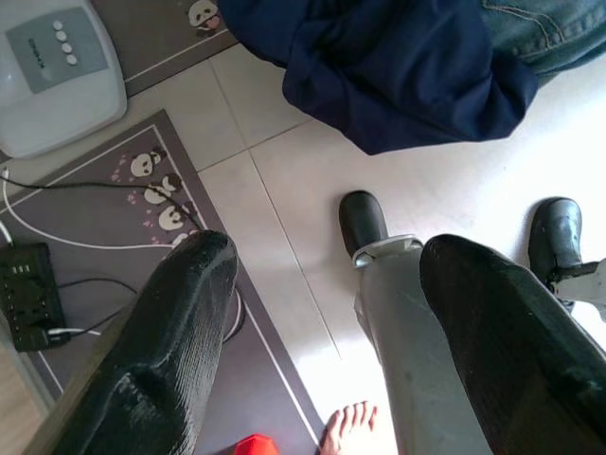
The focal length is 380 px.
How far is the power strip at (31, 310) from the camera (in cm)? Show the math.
Physical span ≈ 19.1 cm
Opposite edges: (16, 245), (41, 349)
Apparent span = √((41 - 16)² + (349 - 245)²) = 107 px
Depth = focal length × physical span / apparent span = 380 × 19.1 / 107 = 67.8 cm
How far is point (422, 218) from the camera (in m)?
0.639
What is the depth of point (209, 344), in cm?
7.8
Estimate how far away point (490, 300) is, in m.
0.070
